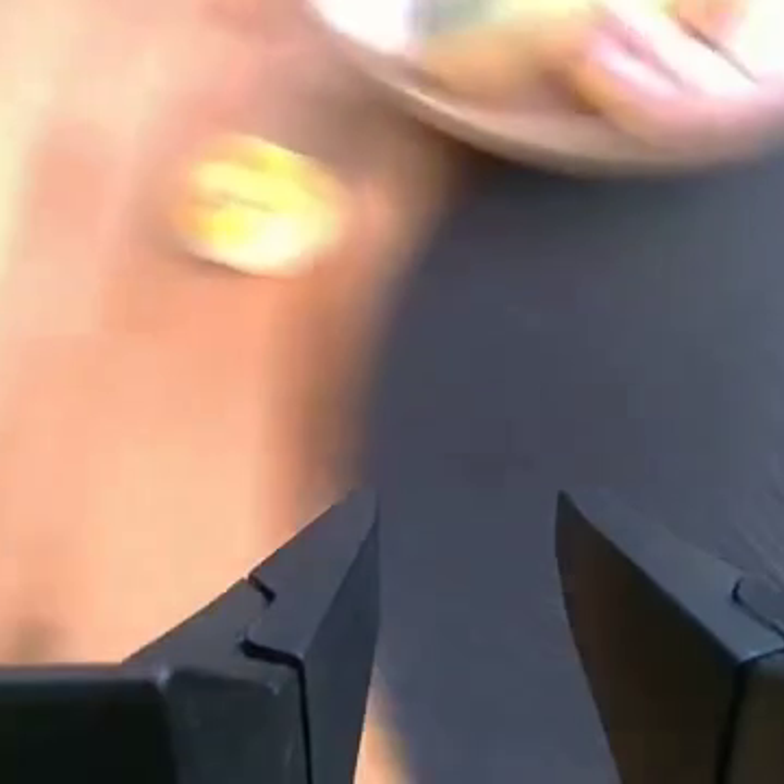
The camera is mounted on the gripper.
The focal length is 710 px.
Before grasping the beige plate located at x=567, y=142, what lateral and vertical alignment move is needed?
Adjust 0.040 m right and 0.052 m up.
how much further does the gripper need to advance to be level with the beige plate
It's 0.154 m.
